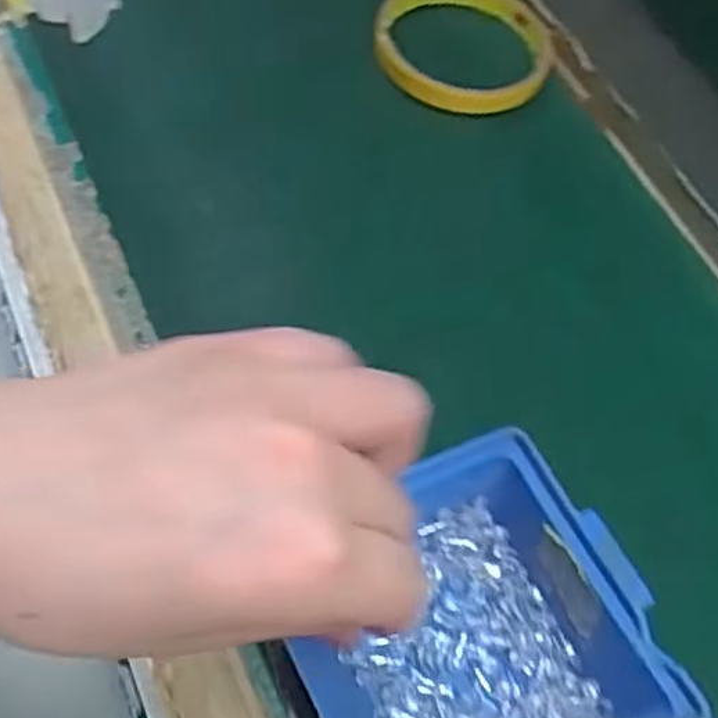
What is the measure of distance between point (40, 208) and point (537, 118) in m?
0.230

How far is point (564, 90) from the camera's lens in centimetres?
43.4

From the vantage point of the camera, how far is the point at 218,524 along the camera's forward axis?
0.173 metres

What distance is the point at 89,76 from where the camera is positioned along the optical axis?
0.411m

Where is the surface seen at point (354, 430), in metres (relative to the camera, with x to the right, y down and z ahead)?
(-0.001, 0.017, 0.204)

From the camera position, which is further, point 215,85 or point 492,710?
point 215,85

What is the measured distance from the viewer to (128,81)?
41.0cm

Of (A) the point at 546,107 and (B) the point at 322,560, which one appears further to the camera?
(A) the point at 546,107

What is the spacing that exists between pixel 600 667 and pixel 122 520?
0.176 metres

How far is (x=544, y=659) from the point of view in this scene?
280 mm

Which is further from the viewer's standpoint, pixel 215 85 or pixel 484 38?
pixel 484 38

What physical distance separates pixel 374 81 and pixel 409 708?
28.7 centimetres

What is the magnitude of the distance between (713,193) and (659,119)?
1.73 inches

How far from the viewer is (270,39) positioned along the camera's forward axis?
42.9 cm

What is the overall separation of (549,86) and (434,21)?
0.069 meters

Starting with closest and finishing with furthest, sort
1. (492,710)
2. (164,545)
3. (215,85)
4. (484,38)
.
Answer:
(164,545) → (492,710) → (215,85) → (484,38)

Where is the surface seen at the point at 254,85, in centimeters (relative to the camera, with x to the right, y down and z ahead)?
(-5.0, -12.7, 41.8)

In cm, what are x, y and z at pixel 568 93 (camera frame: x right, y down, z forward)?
(9.8, -12.4, 43.3)

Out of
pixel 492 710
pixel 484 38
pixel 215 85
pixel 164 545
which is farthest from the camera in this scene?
pixel 484 38

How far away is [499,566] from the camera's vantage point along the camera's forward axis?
29.2 cm

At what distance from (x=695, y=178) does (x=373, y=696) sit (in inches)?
10.08

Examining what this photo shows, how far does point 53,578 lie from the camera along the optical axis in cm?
16.9

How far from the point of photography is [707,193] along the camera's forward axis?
384 mm
